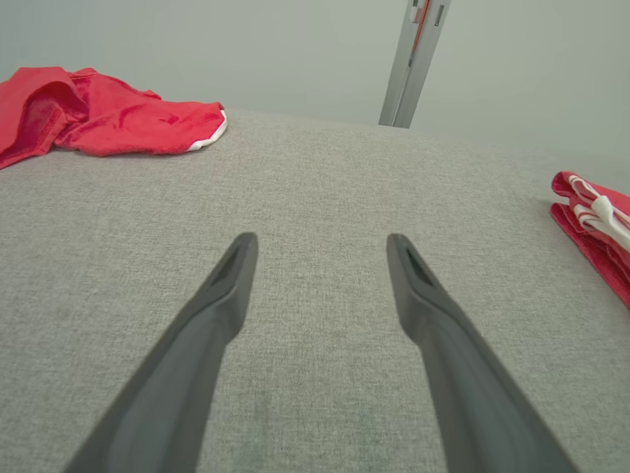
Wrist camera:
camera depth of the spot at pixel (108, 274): 0.194 metres
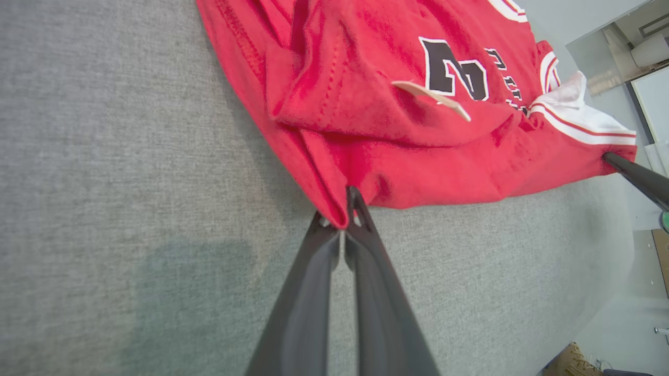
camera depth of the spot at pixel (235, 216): 0.109 metres
